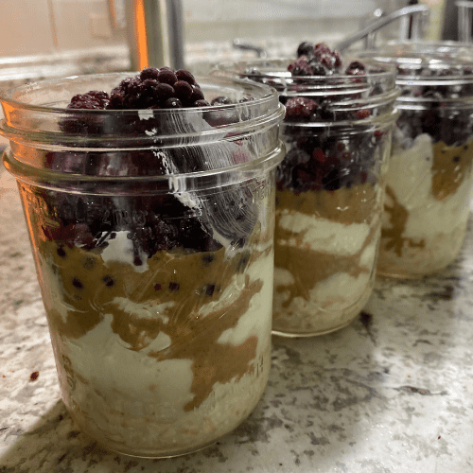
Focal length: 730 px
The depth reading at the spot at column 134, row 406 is 0.270 meters.
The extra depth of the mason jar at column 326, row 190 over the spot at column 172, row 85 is 0.059 meters.
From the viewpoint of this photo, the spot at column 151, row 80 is 0.252 meters away.
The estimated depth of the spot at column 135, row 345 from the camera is 0.261 meters.
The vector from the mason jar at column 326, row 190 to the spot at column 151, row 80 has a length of 0.099 meters.
